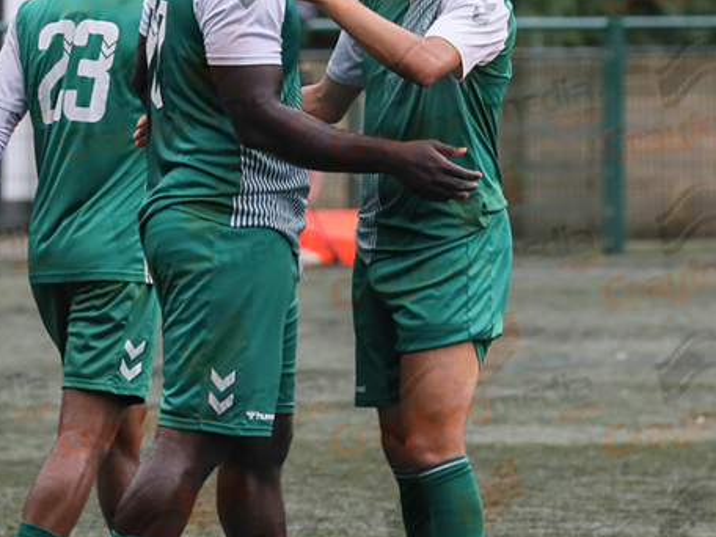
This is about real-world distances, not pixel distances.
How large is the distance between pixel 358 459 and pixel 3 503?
1.64 meters

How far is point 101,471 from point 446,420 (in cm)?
135

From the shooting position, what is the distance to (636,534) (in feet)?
26.6

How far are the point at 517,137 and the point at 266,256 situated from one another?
15.2 metres

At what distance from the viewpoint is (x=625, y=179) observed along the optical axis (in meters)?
20.3

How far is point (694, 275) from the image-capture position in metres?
17.6

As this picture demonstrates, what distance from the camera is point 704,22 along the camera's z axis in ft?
63.9

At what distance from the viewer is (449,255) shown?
18.7 feet

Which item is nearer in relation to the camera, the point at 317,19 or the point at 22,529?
the point at 22,529

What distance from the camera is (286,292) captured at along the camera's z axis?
564 cm

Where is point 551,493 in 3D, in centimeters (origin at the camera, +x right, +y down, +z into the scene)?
(69, 80, 897)

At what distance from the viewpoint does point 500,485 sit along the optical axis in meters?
9.16

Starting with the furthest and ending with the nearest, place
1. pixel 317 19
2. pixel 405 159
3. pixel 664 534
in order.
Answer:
1. pixel 317 19
2. pixel 664 534
3. pixel 405 159

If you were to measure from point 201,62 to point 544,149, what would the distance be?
15.2 metres

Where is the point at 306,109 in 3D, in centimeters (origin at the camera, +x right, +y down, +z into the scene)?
(-12, -39, 607)

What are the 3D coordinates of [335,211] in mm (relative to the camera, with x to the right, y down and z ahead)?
(-168, -424, 18561)

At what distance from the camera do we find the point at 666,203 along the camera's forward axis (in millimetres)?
20830

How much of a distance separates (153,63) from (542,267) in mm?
13195

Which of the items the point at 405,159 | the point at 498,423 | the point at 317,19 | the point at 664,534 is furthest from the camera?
the point at 317,19

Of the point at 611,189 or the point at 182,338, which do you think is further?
the point at 611,189

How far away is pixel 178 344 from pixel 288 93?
2.02 ft

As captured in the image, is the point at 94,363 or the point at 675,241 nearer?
the point at 94,363

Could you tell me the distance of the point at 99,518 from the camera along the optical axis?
8451 mm
